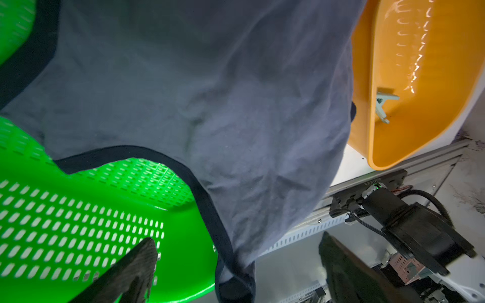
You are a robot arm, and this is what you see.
Input: On a centred gripper, which side is a bumper pad against the grey-green clothespin located at x=383, y=97 least needed, right or left?
Output: Left
Input: In the camera image, with column numbers increasing rightward, does the grey-green clothespin located at x=383, y=97 have a larger or smaller column number than the gripper?
Output: Larger
